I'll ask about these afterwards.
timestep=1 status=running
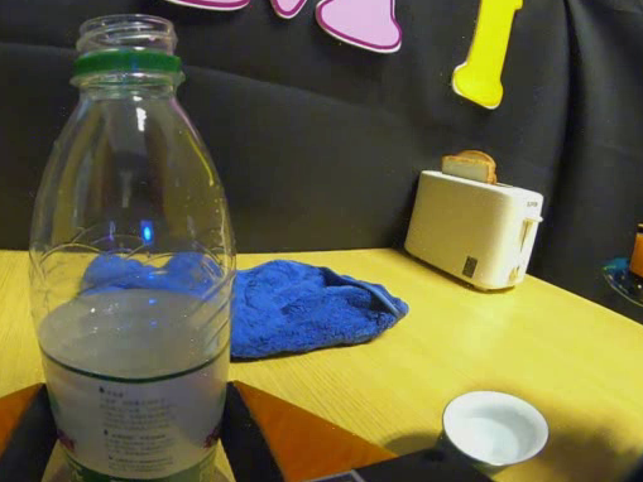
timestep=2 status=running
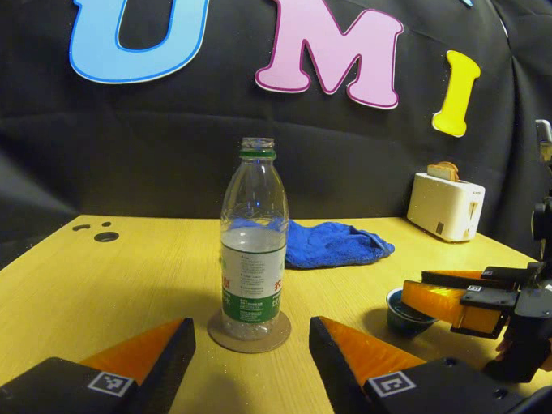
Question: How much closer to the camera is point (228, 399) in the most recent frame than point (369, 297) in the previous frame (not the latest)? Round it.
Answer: 24cm.

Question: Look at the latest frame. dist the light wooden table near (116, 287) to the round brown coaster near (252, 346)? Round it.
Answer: 22cm.

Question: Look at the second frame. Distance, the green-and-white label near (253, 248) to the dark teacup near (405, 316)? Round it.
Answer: 19cm.

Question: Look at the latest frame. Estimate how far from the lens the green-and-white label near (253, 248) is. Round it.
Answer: 21cm.

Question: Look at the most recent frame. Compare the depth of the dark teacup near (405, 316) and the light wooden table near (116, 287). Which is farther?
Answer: The light wooden table.

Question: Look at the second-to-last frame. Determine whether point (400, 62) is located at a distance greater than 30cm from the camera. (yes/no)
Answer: Yes.

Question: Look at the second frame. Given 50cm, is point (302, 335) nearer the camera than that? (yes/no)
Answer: Yes.

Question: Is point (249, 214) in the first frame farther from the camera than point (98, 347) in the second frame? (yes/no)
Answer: Yes.

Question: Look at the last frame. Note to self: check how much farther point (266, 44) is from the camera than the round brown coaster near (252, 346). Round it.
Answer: 19cm.

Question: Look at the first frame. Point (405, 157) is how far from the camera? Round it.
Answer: 65cm.

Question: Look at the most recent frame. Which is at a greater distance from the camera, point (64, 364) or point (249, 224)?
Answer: Point (249, 224).

